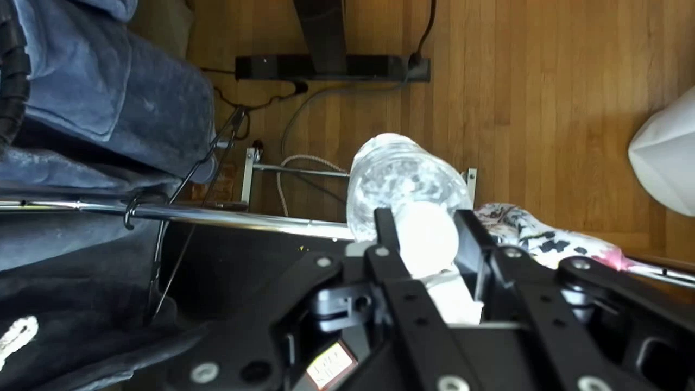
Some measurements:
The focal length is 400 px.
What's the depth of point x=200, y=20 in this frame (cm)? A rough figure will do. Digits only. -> 139
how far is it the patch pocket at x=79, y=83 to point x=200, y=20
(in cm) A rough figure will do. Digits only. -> 115
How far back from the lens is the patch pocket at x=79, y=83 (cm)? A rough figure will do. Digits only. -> 39
